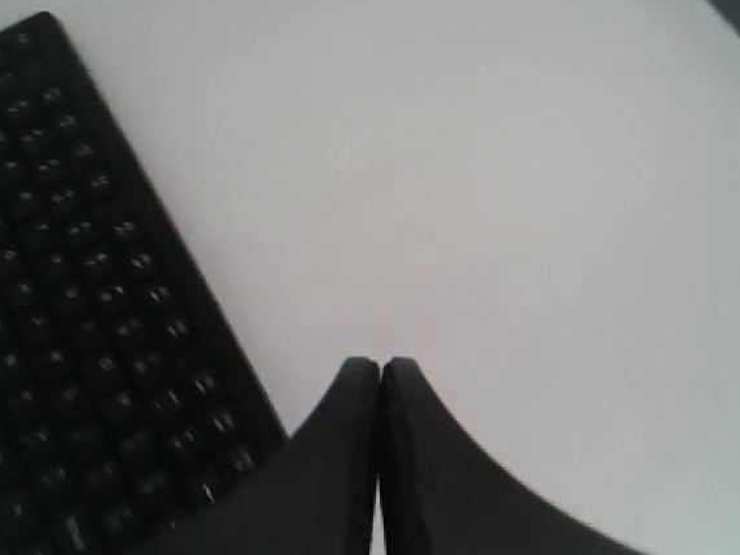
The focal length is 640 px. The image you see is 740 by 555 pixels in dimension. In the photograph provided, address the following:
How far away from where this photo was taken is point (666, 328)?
339 millimetres

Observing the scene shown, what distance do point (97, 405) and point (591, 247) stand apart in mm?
261

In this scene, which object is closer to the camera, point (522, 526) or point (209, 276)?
point (522, 526)

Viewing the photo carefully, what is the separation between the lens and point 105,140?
1.111 ft

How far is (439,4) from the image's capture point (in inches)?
15.11

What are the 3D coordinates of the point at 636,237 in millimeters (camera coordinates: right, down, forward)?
(145, -22, 351)

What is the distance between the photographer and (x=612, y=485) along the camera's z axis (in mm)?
320

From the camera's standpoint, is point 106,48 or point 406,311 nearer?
point 406,311

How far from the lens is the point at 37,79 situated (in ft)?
1.14

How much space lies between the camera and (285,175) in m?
0.35

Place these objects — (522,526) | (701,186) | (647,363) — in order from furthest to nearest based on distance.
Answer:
(701,186) → (647,363) → (522,526)

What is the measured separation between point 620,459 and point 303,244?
0.635 ft

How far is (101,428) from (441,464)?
257mm

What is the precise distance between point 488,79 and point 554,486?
8.85 inches

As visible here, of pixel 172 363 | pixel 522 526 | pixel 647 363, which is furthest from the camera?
pixel 647 363

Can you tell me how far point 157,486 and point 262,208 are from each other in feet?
0.48

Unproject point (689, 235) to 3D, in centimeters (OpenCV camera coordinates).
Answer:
(17.5, -2.3, 35.3)

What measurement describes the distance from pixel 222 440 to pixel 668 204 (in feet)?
0.87

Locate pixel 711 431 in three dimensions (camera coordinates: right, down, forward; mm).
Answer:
(171, 77, 328)

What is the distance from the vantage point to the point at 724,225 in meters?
0.35

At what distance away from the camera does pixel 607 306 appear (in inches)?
13.41

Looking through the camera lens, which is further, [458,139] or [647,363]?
[458,139]

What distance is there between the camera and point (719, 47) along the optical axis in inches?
15.03
